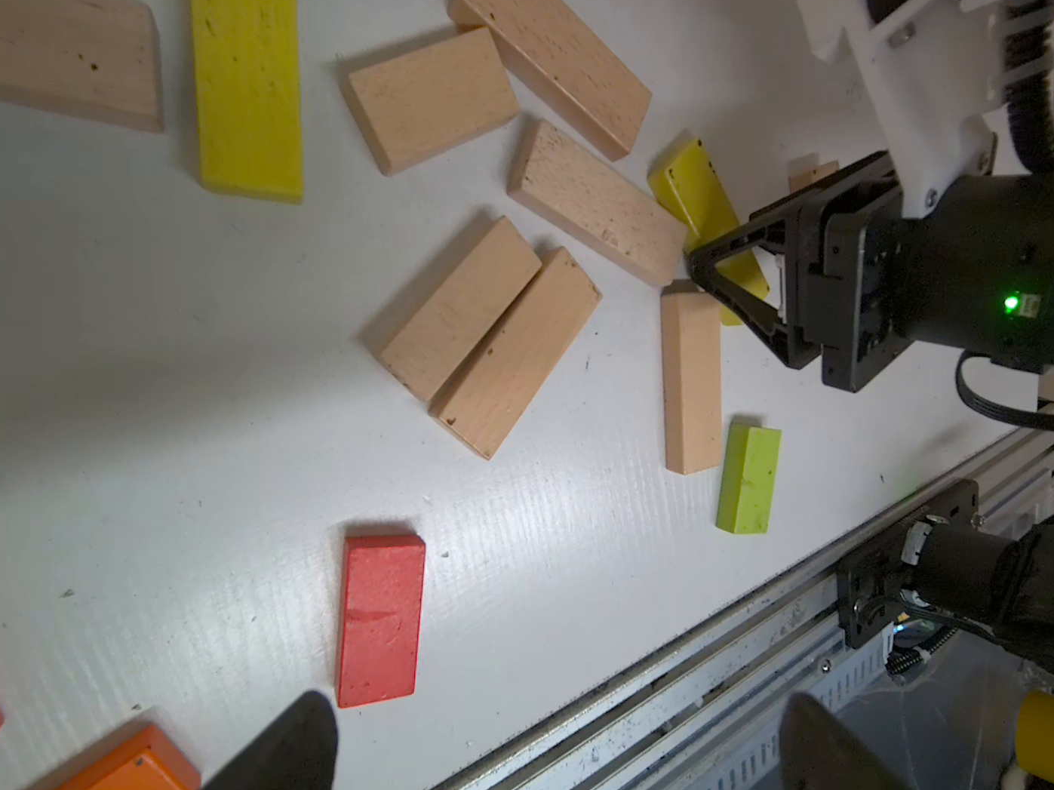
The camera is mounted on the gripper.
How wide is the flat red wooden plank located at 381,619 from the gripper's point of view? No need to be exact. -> 3 cm.
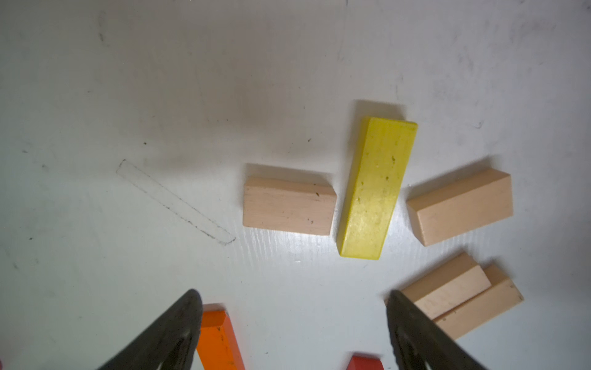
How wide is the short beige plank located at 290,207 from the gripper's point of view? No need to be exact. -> 3 cm.
